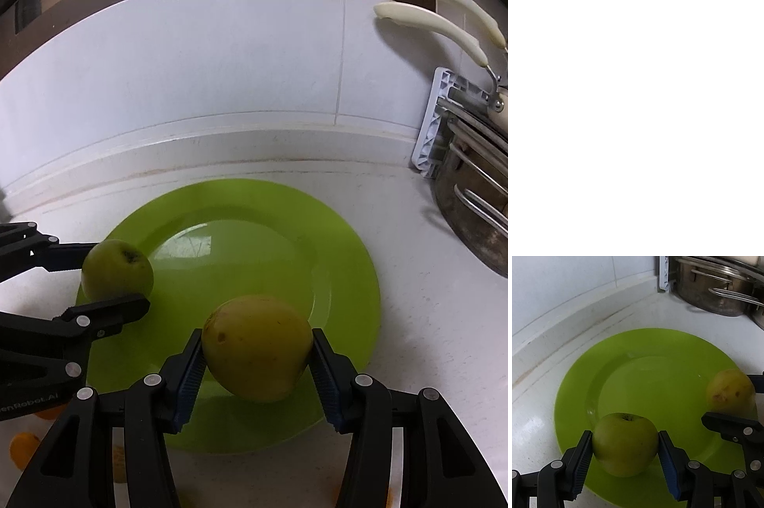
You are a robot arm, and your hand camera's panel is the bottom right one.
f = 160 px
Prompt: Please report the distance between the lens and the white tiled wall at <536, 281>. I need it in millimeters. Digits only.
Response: 156

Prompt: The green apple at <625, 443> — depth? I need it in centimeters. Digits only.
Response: 9.0

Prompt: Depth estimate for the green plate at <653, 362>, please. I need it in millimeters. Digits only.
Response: 200

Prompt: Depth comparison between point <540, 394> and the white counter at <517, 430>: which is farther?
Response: point <540, 394>

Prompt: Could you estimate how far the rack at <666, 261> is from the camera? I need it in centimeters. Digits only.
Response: 28.4

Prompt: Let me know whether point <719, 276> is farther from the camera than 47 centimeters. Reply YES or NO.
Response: NO.

